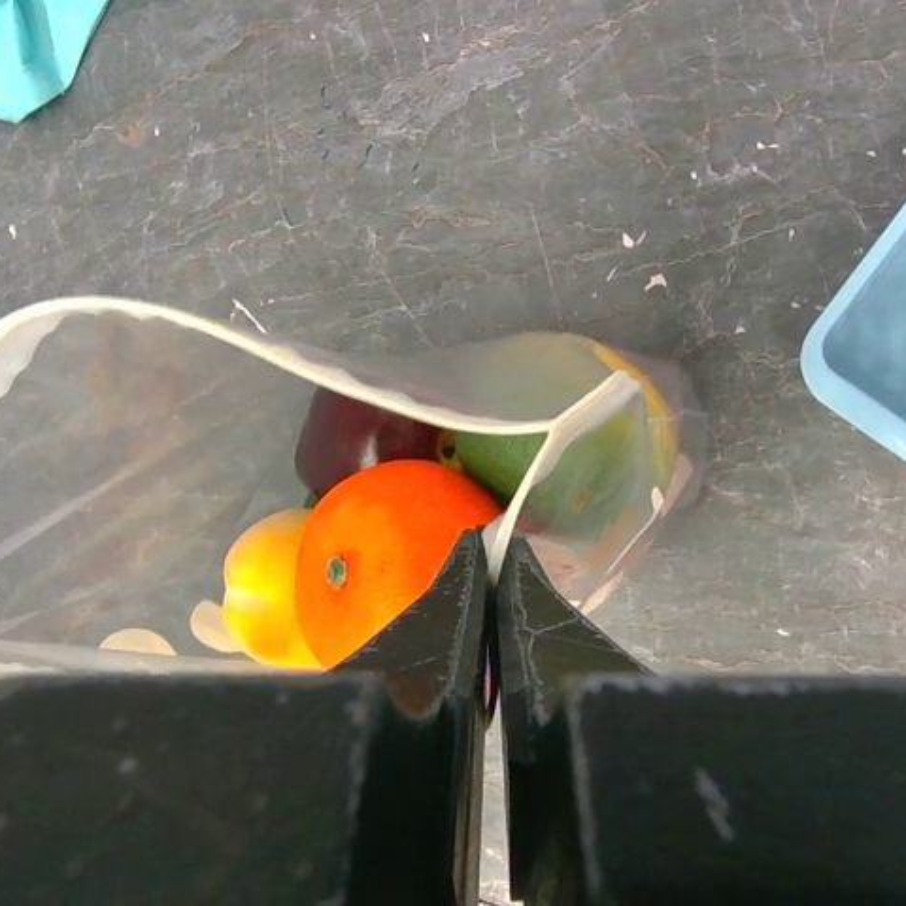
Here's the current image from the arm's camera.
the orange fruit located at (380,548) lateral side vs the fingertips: left
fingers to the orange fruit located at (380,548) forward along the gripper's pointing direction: 3.4 centimetres
